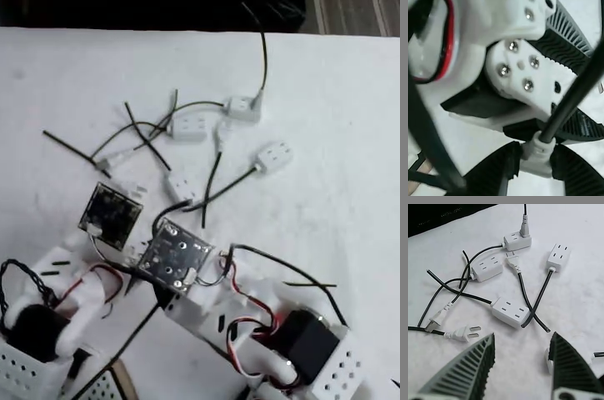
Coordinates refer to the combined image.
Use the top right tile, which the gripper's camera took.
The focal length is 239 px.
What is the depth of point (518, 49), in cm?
10.1
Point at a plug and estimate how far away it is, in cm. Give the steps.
Pixel: (539, 158)
Edge pixels: (523, 151), (551, 155)
Size in the image = sqrt((551 - 523)**2 + (155 - 151)**2) = 28 px
True size ~ 1.6 cm
Depth = focal length * true size / size in the image = 239 * 1.6 / 28 = 13.7 cm
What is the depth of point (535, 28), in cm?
9.9
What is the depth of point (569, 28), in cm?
13.1
